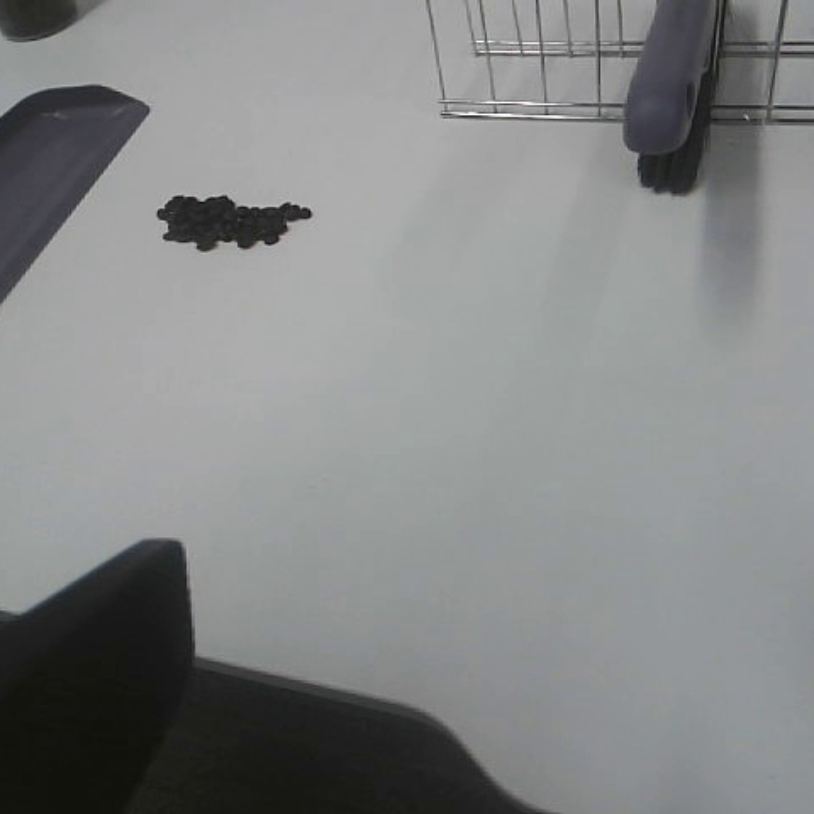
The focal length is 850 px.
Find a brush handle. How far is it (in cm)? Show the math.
Position in the image: (672, 63)
Endpoints: (638, 66), (699, 83)
Span in pixels = √((699 - 638)² + (83 - 66)²) = 63 px
Actual span ≈ 2.8 cm
Depth = focal length · actual span / span in pixels = 850 · 2.8 / 63 = 37.8 cm
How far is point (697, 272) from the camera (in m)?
0.473
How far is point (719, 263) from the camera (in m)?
0.476
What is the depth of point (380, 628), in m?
0.360
